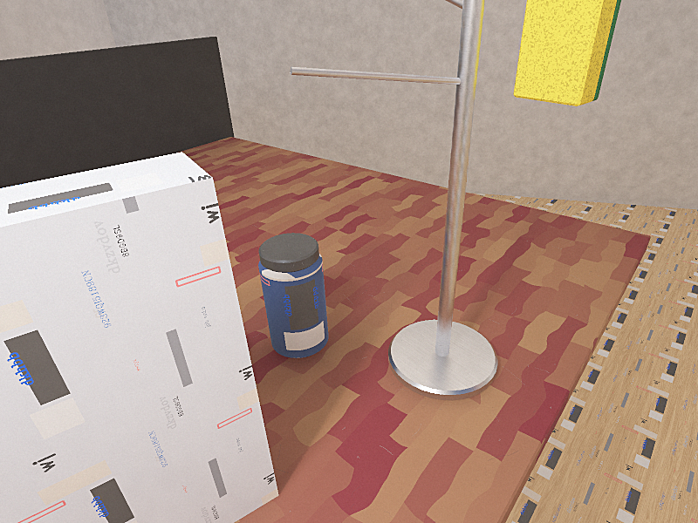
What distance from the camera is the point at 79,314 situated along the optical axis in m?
0.225

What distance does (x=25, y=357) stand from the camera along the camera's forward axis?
0.219m

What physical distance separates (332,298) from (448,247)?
0.239 metres

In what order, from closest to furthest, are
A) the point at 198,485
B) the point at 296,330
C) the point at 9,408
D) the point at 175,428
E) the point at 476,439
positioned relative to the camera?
the point at 9,408 → the point at 175,428 → the point at 198,485 → the point at 476,439 → the point at 296,330

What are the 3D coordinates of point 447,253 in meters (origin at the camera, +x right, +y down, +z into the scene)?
(0.095, -0.008, 0.432)

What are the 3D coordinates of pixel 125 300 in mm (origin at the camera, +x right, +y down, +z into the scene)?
(-118, 20, 235)

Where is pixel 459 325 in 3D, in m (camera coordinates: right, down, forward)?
(0.135, 0.078, 0.544)

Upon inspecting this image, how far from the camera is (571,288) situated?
0.625m

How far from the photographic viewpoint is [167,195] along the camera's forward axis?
225 millimetres

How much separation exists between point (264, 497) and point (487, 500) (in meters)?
0.186

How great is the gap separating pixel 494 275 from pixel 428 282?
3.94 inches

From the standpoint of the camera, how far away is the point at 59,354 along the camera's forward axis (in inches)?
8.98

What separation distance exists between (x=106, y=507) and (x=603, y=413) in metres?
1.645

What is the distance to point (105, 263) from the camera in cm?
22.2

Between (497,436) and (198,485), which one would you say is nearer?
(198,485)

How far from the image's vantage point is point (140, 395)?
0.868ft

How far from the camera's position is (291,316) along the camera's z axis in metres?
0.486

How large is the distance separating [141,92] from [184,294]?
107.8 centimetres

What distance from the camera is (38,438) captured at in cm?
24.1

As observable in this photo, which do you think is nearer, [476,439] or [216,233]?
[216,233]

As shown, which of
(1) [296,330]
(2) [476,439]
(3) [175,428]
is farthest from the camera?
(1) [296,330]

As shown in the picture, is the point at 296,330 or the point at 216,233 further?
the point at 296,330

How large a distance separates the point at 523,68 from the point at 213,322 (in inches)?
12.39
